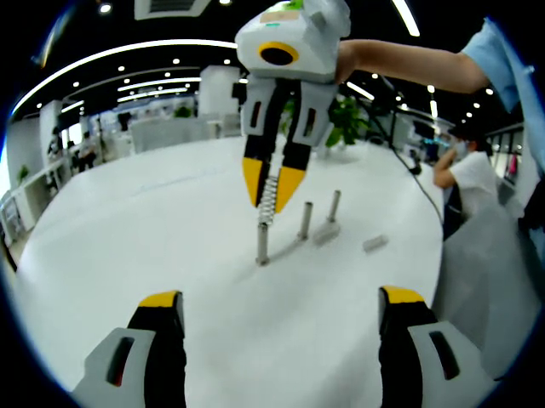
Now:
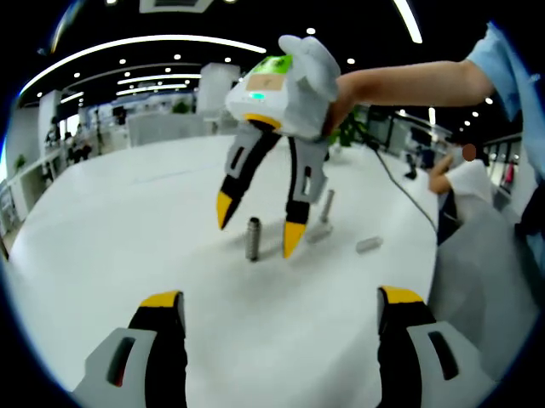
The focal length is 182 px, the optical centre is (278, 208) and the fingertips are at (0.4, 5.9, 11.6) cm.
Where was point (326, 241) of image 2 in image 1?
[333, 241]
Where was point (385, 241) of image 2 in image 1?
[391, 239]
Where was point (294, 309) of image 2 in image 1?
[301, 310]
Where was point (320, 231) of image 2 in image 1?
[328, 232]
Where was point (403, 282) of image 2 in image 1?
[407, 282]
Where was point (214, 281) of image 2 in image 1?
[222, 286]
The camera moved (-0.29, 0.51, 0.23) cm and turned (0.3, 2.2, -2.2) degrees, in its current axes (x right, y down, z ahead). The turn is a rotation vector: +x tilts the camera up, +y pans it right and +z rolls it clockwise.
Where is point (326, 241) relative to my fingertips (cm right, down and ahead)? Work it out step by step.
Same point in image 1: (333, 241)
Lens distortion: small
Without the rotation = (333, 241) rotated by (-0.3, -2.2, 2.2) degrees = (324, 244)
Shift in y = 244 - 241 = 3 px, too small to triangulate
Depth by eye ≈ 26.4 cm
Right of the camera ≈ 7.3 cm
Down from the camera ≈ 5.0 cm
From the fingertips = (right, down, depth) - fingertips = (7.3, 5.0, 26.4) - (0.4, 5.9, 11.6) = (6.9, -0.9, 14.8) cm
If I closed now, would that point be between the fingertips? no
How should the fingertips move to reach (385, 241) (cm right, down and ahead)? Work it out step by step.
Same point in image 1: (391, 239)
Lens distortion: too large to triangulate
Depth by eye ≈ 27.6 cm
Right of the camera ≈ 18.8 cm
Down from the camera ≈ 5.9 cm
From the fingertips = (right, down, depth) - fingertips = (18.8, 5.9, 27.6) - (0.4, 5.9, 11.6) = (18.4, 0.0, 16.0) cm
If I closed now, would that point be between the fingertips? no
